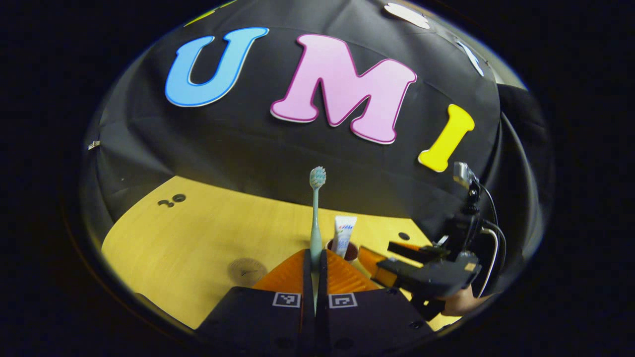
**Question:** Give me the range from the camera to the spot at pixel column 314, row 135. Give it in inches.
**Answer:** 16 in

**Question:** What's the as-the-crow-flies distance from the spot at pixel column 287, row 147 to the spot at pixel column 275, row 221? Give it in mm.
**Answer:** 264 mm

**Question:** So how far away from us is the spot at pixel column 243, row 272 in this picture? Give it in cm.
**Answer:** 27 cm

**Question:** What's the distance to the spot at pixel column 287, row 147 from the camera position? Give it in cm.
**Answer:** 44 cm

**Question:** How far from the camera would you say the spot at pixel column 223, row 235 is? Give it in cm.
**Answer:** 35 cm

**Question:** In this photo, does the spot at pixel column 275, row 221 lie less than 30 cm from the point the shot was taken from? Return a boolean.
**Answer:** false

